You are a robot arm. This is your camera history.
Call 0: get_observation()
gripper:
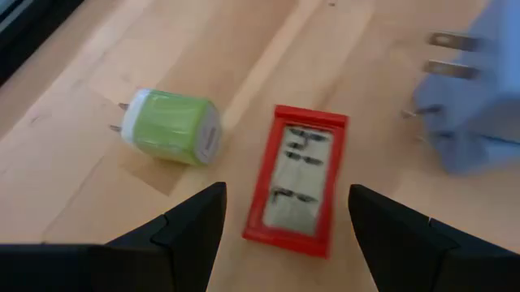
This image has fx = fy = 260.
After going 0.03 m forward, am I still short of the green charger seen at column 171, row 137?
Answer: No
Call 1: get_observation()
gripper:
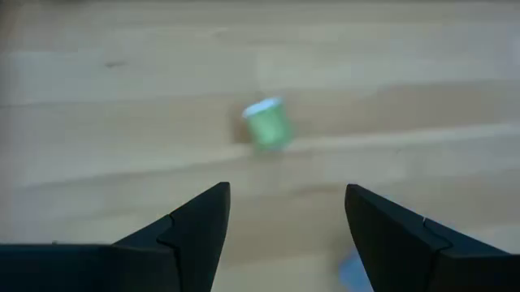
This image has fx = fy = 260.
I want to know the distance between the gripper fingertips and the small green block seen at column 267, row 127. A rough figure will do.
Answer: About 0.10 m straight-line.
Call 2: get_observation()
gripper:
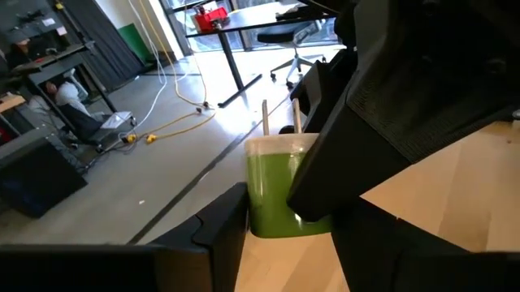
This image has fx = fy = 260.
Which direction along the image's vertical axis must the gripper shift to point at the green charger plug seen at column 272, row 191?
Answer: The gripper should go up.
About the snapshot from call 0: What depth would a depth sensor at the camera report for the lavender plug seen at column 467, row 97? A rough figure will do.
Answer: I'd estimate 0.09 m.
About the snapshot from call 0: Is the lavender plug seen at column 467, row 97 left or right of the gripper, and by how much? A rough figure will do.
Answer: About 0.06 m right.
